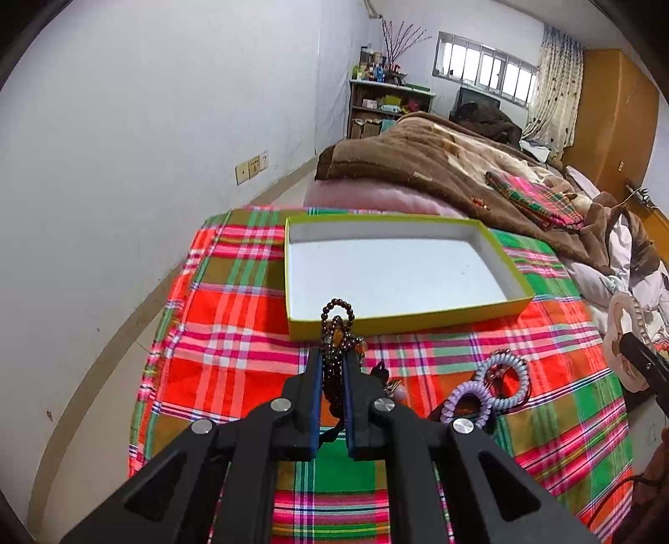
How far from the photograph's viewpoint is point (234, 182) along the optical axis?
3.368ft

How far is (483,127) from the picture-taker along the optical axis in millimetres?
1567

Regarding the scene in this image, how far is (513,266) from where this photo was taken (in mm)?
267

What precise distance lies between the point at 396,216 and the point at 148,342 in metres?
0.885

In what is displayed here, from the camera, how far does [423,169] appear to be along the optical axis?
495mm

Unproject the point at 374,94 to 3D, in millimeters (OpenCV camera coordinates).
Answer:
(394, -1738, 1814)

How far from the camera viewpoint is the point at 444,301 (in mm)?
260

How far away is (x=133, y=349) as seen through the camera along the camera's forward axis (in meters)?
0.699

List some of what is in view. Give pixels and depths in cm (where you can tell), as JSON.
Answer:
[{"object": "brown blanket", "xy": [439, 168], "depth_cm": 52.8}, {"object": "shallow yellow-green box", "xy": [402, 322], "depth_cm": 21.4}, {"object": "dark brown bead bracelet", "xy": [338, 322]}]

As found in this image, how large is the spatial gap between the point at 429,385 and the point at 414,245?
7.51 inches

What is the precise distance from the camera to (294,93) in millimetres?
1115

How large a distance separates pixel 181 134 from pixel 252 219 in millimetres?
655

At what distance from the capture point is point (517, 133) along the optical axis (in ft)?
5.067

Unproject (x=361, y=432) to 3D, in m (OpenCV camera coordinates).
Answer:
(0.009, 0.041, 0.065)

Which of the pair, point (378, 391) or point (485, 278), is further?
point (485, 278)

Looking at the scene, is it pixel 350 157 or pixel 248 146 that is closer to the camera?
pixel 350 157

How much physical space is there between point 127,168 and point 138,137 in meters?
0.099
